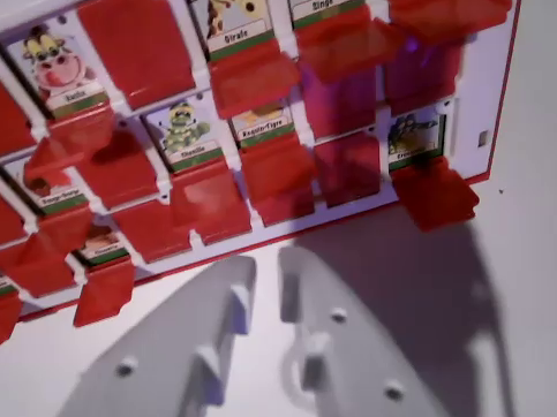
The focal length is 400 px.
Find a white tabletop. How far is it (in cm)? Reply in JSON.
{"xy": [554, 338], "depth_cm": 19.9}
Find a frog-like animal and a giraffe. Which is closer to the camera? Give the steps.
Frog-like animal: pixel (186, 131), depth ≈ 16.2 cm
Giraffe: pixel (228, 1), depth ≈ 13.0 cm
Compare the depths: 13.0 < 16.2
Closer to the camera: giraffe
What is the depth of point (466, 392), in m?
0.204
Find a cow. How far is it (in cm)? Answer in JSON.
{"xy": [52, 68], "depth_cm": 13.8}
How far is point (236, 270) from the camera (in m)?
0.096
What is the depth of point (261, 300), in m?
0.213
